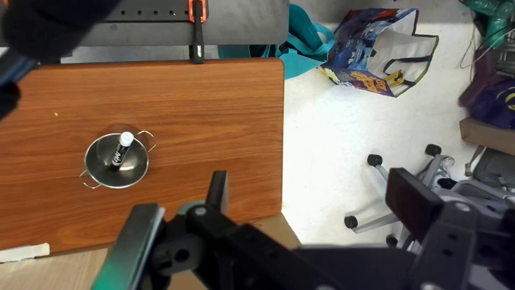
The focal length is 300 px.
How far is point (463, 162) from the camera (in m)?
1.736
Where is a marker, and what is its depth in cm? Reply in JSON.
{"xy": [121, 150], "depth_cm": 47.6}
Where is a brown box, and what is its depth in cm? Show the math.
Pixel: (489, 137)
Edge pixels: (484, 146), (491, 125)
Size in pixels = √((491 − 484)² + (146 − 125)²) = 22 px
Actual size ≈ 11.9 cm
Depth = focal length × actual size / size in pixels = 300 × 11.9 / 22 = 162.3 cm
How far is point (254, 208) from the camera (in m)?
0.638
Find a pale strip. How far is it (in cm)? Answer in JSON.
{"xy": [24, 253], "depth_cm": 53.9}
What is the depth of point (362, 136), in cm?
149.2
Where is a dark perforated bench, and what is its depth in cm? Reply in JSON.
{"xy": [249, 24], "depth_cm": 53.9}
